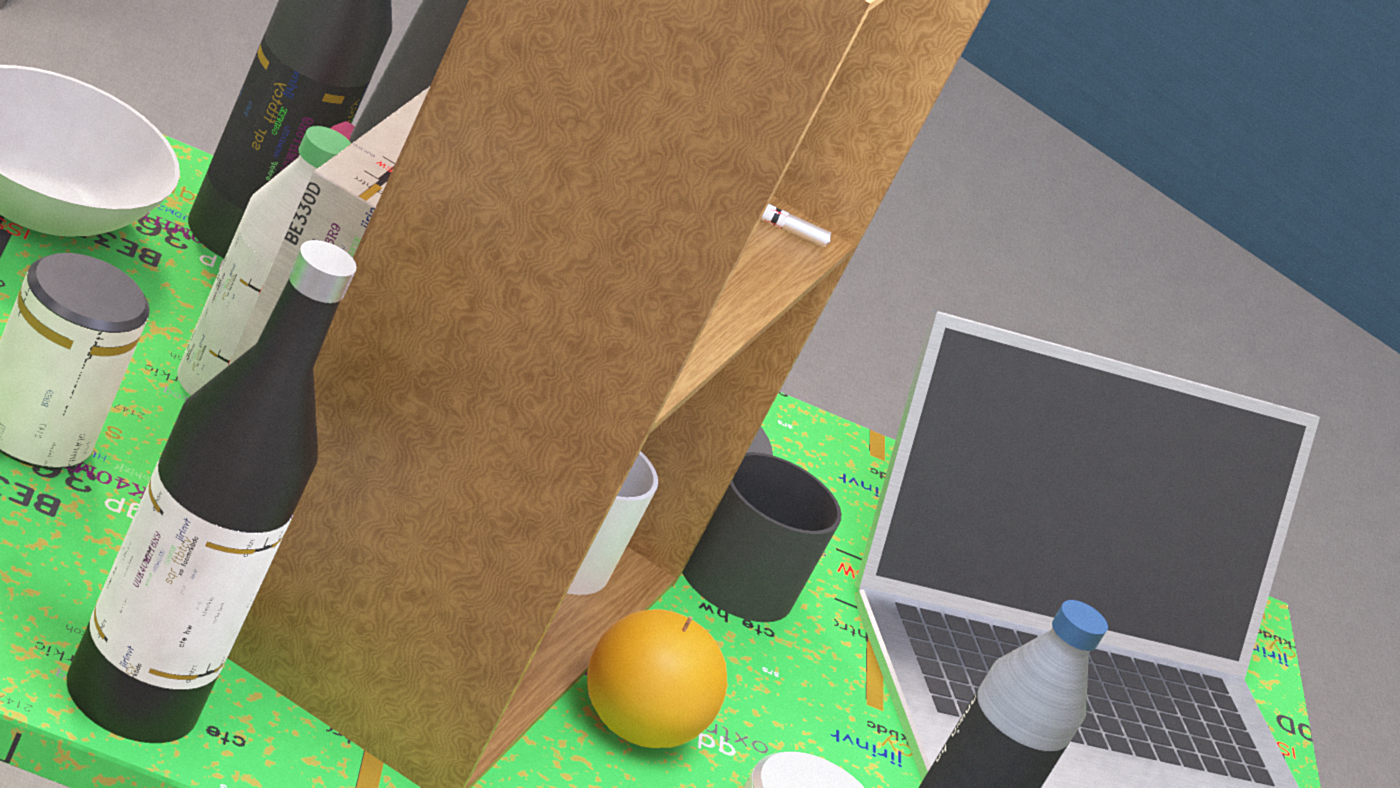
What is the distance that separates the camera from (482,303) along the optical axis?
1.772 metres

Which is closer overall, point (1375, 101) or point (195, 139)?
point (195, 139)

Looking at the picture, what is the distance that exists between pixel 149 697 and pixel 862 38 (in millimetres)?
574

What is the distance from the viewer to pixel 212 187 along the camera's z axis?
7.404 ft

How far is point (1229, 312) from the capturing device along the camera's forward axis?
517.3cm

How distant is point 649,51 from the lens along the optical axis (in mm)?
1686

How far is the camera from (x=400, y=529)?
6.035ft

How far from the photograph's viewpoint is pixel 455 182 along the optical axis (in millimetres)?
1754

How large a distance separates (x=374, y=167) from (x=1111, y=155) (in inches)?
145.42

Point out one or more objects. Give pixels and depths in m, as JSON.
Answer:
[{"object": "battery", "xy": [796, 226], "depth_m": 2.014}]

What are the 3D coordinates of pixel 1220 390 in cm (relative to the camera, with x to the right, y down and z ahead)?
(36.0, -0.2, 233.0)

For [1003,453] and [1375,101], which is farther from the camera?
[1375,101]

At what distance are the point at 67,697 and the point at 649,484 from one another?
0.434 meters

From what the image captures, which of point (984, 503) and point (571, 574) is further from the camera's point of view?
point (984, 503)

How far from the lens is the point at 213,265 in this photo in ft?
7.393

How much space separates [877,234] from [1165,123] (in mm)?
762

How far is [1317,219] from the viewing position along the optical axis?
5.330m

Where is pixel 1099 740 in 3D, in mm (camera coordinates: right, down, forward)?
(263, 228, 2218)
